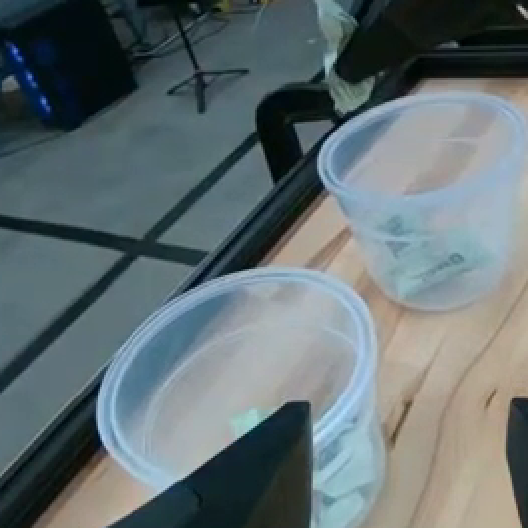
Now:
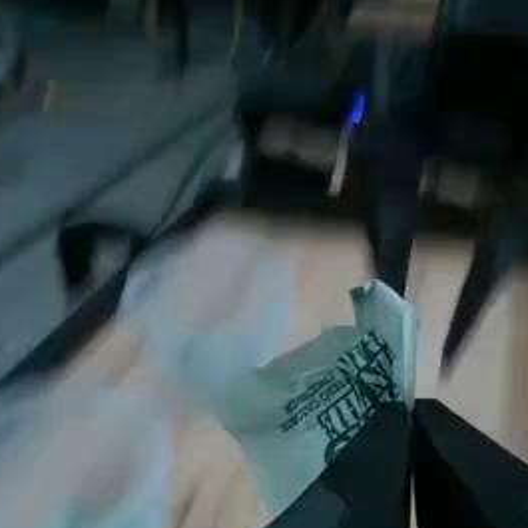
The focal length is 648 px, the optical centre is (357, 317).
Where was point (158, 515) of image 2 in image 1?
[368, 422]
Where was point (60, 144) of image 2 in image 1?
[277, 38]
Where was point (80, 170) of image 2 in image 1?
[297, 62]
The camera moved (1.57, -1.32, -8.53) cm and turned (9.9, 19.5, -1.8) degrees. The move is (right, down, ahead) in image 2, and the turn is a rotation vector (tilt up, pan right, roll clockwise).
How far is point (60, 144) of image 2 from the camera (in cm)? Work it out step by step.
In image 1: (277, 38)
Lens distortion: small
Without the rotation = (277, 38) rotated by (-9.9, -19.5, 1.8) degrees = (54, 136)
Parallax in y = 136 - 144 = -8 px, too small to triangulate
Estimated depth ≈ 319.5 cm
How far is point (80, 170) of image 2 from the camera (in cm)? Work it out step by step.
In image 1: (297, 62)
Lens distortion: small
Without the rotation = (297, 62) rotated by (-9.9, -19.5, 1.8) degrees = (74, 163)
Parallax in y = 163 - 170 = -7 px, too small to triangulate
Estimated depth ≈ 293.2 cm
